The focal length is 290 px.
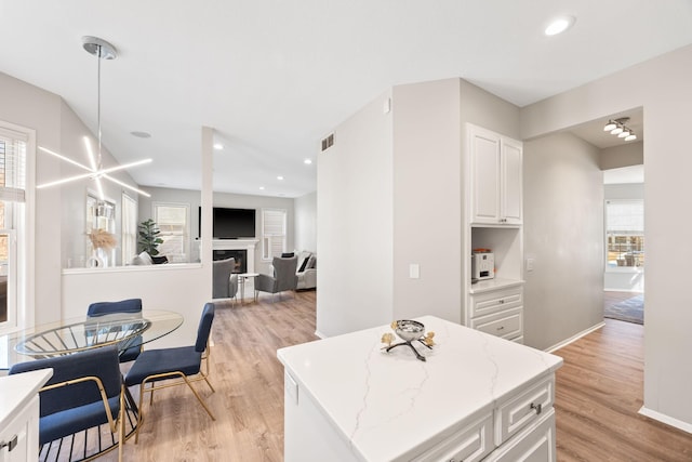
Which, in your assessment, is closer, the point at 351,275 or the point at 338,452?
the point at 338,452

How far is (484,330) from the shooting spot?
8.46ft

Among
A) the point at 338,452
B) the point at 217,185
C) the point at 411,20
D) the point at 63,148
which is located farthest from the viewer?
the point at 217,185

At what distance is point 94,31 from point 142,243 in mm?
6671

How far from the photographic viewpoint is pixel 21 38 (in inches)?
77.2

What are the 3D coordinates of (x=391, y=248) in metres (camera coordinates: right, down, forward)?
(0.42, 0.16, 2.64)

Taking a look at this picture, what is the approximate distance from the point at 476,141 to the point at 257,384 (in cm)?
302

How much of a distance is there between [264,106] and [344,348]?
8.63ft

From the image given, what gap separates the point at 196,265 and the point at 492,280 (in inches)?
134

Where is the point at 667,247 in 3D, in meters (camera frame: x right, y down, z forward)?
(2.37, 0.12, 2.12)

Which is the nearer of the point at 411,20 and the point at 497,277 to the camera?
the point at 411,20

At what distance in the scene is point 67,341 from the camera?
2.03m

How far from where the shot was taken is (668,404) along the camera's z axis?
2.11m

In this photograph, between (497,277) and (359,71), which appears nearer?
(359,71)

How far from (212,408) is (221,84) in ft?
9.11

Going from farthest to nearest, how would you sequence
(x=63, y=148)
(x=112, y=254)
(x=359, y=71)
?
(x=112, y=254) > (x=63, y=148) > (x=359, y=71)

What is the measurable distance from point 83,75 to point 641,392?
5506 mm

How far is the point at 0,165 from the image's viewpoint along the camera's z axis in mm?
2414

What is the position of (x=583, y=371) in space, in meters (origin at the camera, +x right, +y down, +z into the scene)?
(2.40, 1.42, 2.91)

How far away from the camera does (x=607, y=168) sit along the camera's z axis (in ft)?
14.0

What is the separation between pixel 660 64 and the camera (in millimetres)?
2164

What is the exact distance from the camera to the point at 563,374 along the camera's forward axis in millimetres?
2867

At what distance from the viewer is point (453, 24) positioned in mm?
1844
